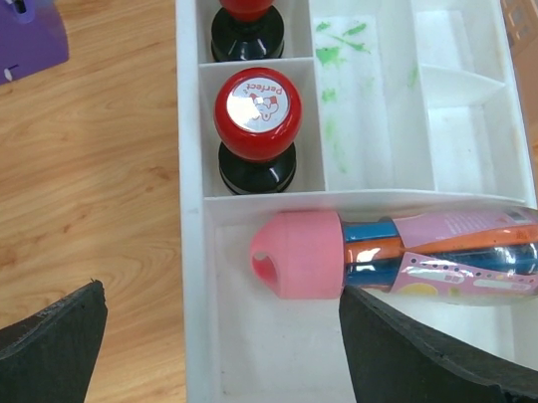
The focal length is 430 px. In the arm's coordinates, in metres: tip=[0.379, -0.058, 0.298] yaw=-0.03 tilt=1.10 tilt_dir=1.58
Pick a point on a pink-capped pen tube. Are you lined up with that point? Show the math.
Pink-capped pen tube: at (404, 254)
Spot straight below the gripper: (232, 307)
Error right in the picture: about 0.076 m
Error up in the picture: about 0.020 m
Picture right, in the arm's axes = (cos(yaw), sin(yaw)) = (cos(-0.03), sin(-0.03)) = (1.000, -0.030)
Picture up, in the arm's axes = (-sin(yaw), cos(yaw)) = (0.030, 1.000)
Move = error right * picture right + error up * picture up = 0.076 * (1.000, -0.030) + 0.020 * (0.030, 1.000) = (0.077, 0.018) m
New position = tip + move = (0.379, -0.058) + (0.077, 0.018) = (0.456, -0.040) m
Length of the move = sqrt(0.077^2 + 0.018^2) = 0.079 m
Lined up (within 0.02 m)? 0.079 >= 0.02, so no
